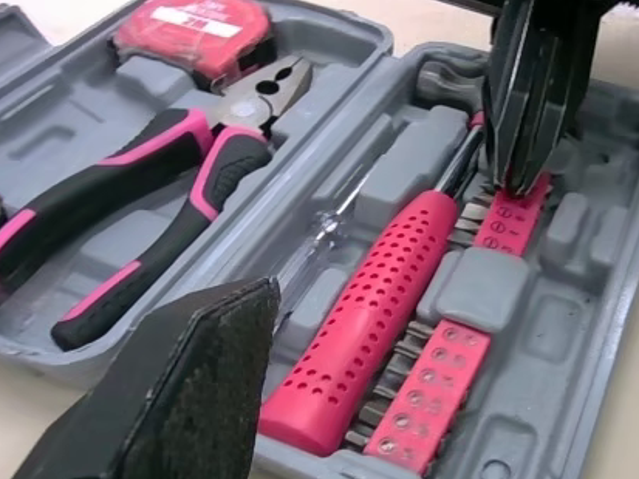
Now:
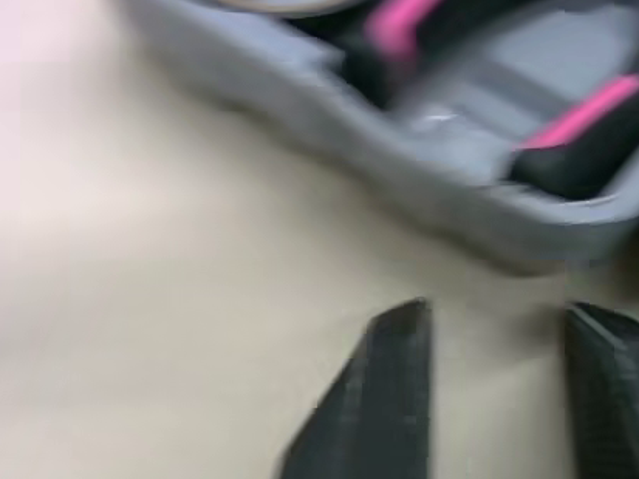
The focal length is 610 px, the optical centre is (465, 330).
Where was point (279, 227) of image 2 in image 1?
out of view
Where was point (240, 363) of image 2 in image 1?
out of view
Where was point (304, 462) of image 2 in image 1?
on the gripper
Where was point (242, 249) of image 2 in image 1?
out of view
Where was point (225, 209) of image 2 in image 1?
out of view
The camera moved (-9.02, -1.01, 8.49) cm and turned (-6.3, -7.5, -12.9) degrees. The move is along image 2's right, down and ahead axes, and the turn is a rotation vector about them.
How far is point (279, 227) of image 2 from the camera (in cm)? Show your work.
Same point in image 1: out of view, so can't triangulate
Estimated depth ≈ 10.5 cm
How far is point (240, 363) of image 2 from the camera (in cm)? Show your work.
Same point in image 1: out of view, so can't triangulate
Estimated depth ≈ 9.3 cm
